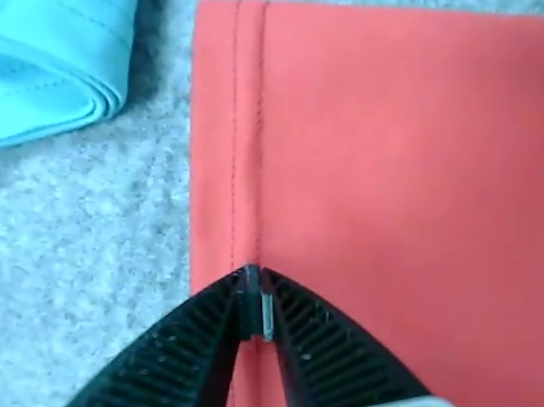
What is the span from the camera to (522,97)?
12.1 centimetres

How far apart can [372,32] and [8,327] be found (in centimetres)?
13.2

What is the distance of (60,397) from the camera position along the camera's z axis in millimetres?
138

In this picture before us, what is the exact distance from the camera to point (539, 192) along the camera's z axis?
0.400ft

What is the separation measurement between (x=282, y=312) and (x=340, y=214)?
3.4 cm

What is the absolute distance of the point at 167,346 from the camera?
0.10 meters

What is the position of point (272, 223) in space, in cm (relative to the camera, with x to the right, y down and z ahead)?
(0.0, 0.5, 12.7)

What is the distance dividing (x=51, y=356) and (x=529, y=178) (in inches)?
5.59

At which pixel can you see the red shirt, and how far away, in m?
[424,168], 0.123 m

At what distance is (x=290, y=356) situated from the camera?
0.305 feet

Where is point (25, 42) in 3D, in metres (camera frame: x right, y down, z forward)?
(-0.054, -0.035, 0.103)

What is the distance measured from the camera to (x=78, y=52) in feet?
0.36

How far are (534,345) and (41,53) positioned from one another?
0.14 metres

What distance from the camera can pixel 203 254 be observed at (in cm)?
12.9

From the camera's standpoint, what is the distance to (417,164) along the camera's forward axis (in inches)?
4.85
